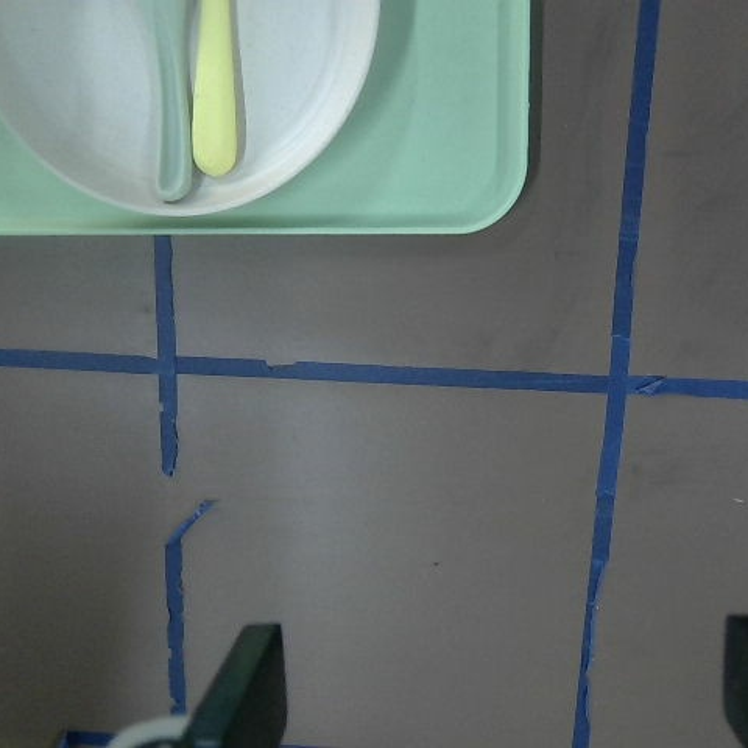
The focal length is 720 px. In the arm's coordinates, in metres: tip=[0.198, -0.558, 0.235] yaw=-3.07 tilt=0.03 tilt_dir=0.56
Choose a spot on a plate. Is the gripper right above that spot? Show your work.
Plate: pixel (63, 66)
Where the gripper would land: (484, 430)
Error right in the picture ≈ -0.206 m
Error up in the picture ≈ 0.193 m
Picture right, in the arm's axes = (cos(yaw), sin(yaw)) = (cos(-3.07), sin(-3.07)) = (-0.997, -0.072)
Picture up, in the arm's axes = (-sin(yaw), cos(yaw)) = (0.072, -0.997)
Move = error right × picture right + error up × picture up = -0.206 × (-0.997, -0.072) + 0.193 × (0.072, -0.997) = (0.219, -0.178) m
Goal = tip + move = (0.198, -0.558) + (0.219, -0.178) = (0.417, -0.736) m
Length of the move = √(0.219² + (-0.178)²) = 0.282 m
Lined up (within 0.02 m)? 0.282 ≥ 0.02, so no
